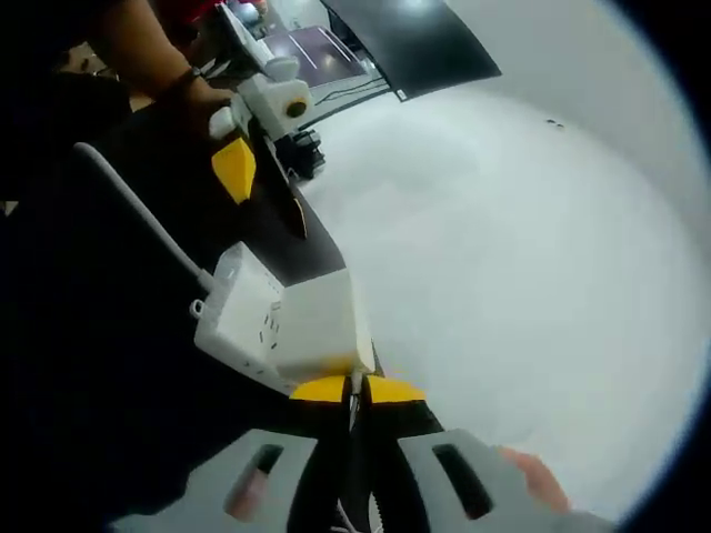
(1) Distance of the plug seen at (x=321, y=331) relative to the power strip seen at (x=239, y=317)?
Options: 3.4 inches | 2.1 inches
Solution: 2.1 inches
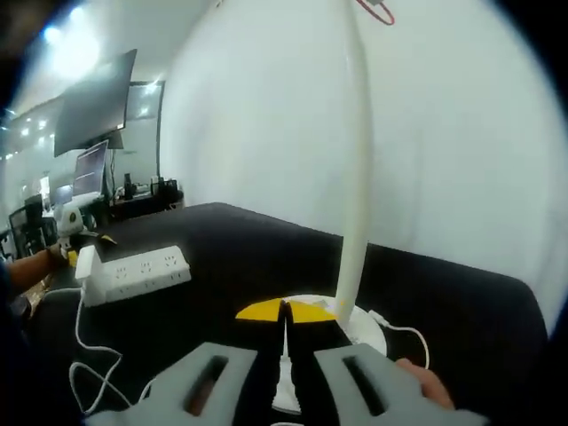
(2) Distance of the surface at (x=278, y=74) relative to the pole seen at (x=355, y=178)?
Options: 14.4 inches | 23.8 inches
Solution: 23.8 inches
